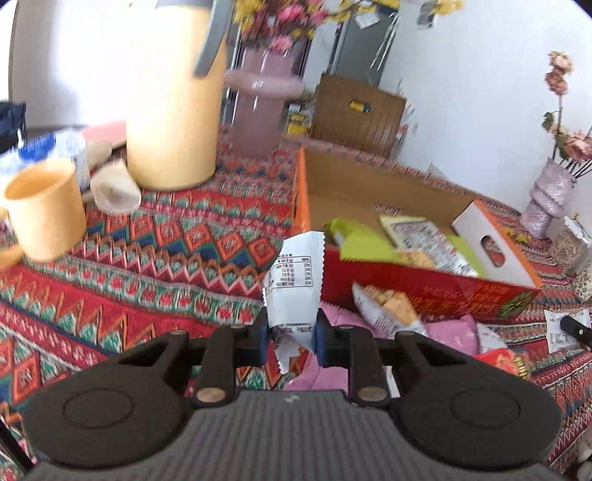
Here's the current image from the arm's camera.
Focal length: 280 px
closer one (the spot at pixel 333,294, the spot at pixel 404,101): the spot at pixel 333,294
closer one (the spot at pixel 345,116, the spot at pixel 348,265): the spot at pixel 348,265
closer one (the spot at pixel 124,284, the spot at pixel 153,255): the spot at pixel 124,284
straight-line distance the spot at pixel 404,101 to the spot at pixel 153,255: 1.211m
